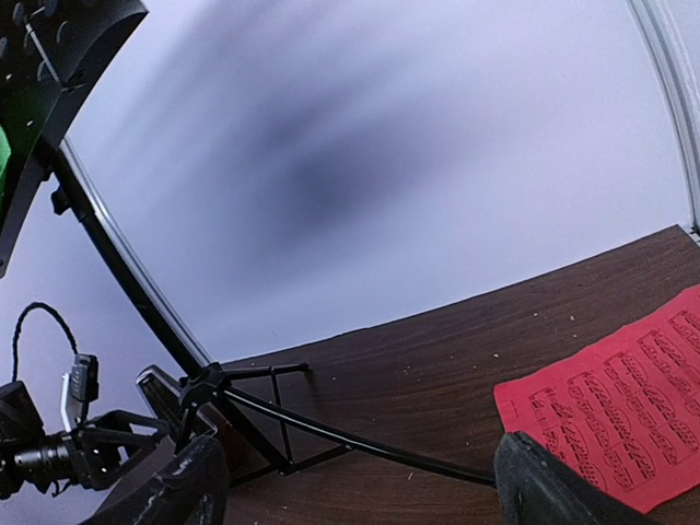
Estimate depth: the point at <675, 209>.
41.9 cm
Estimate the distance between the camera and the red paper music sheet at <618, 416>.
26.6 cm
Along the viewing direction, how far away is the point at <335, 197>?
62.0 cm
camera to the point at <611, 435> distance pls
25.4 cm
